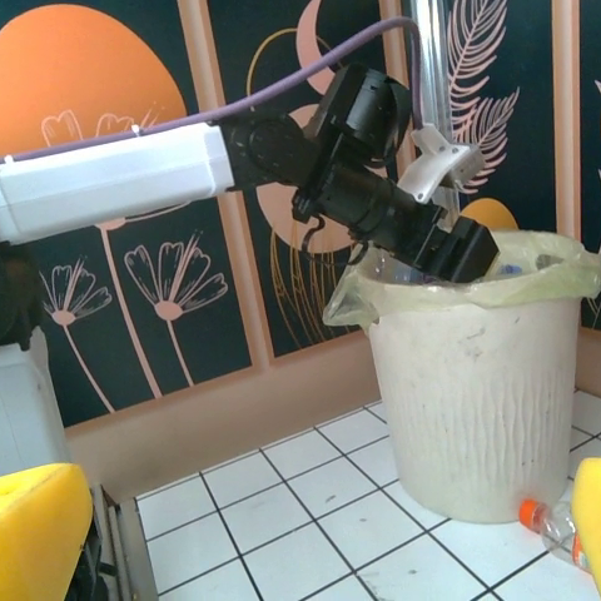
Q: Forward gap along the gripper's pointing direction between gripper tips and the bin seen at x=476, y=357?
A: 0.351 m
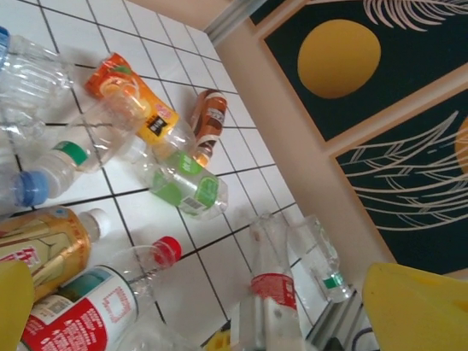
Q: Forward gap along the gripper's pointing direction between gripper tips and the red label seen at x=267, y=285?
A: 0.270 m
